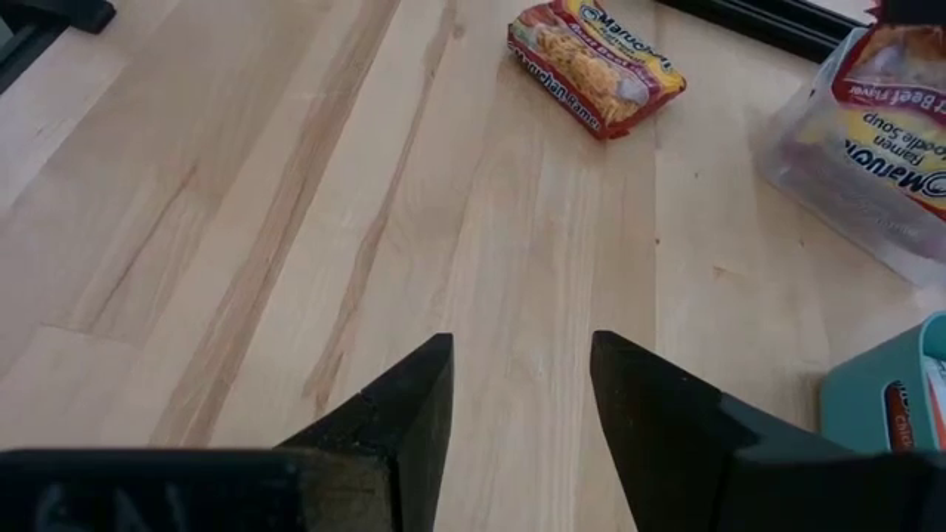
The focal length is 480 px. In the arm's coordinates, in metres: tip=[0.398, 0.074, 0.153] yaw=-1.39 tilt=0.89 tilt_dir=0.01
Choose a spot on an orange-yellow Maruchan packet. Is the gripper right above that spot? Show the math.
Orange-yellow Maruchan packet: at (609, 79)
Where the gripper would land: (432, 452)
Gap right in the image ~ 0.113 m
Gap up in the image ~ 0.258 m
Image right, in the arm's axes = (cos(yaw), sin(yaw)) = (cos(-1.39), sin(-1.39)) = (0.180, -0.984)
Image up, in the arm's axes = (-sin(yaw), cos(yaw)) = (0.984, 0.180)
Move = gap right * image right + gap up * image up = 0.113 * (0.180, -0.984) + 0.258 * (0.984, 0.180) = (0.274, -0.065) m
Target = tip + move = (0.398, 0.074) + (0.274, -0.065) = (0.672, 0.009) m
Distance to move = sqrt(0.274**2 + (-0.065)**2) = 0.282 m
Lined up (within 0.02 m)? 0.282 >= 0.02, so no
